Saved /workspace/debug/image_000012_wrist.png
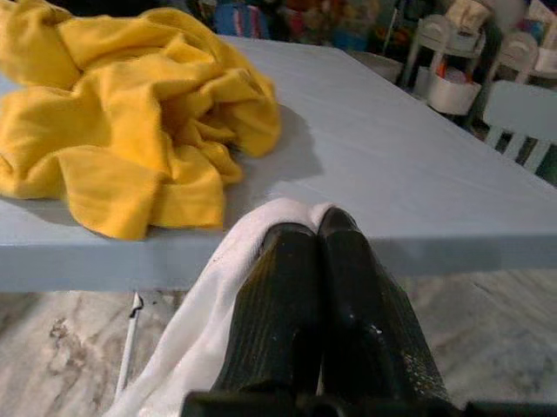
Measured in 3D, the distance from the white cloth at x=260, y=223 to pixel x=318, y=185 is 20.5 cm.
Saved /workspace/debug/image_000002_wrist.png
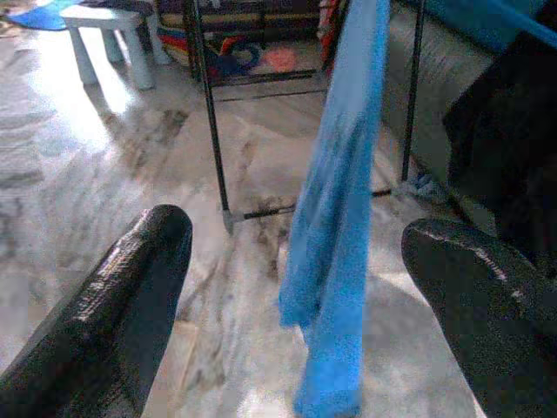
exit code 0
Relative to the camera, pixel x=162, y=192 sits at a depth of 107.6 cm.
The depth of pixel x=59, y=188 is 107.8 cm.
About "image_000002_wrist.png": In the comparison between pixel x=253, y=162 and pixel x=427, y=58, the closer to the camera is pixel x=427, y=58.
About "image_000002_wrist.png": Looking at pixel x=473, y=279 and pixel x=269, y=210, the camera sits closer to pixel x=473, y=279.
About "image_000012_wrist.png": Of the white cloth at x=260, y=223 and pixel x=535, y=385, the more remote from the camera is pixel x=535, y=385.
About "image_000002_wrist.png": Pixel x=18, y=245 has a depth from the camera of 94.1 cm.
